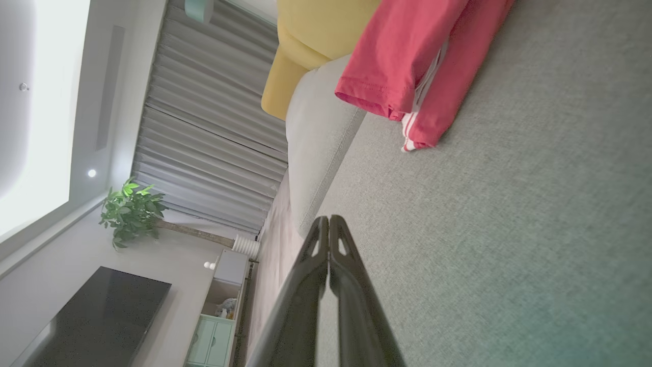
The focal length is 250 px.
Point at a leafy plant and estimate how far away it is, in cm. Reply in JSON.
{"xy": [132, 208], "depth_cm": 291.4}
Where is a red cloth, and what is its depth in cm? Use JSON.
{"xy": [413, 24], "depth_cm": 20.8}
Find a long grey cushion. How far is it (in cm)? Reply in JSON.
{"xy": [499, 219], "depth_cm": 13.4}
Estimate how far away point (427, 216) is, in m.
0.18
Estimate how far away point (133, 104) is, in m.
3.13
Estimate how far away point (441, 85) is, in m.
0.18
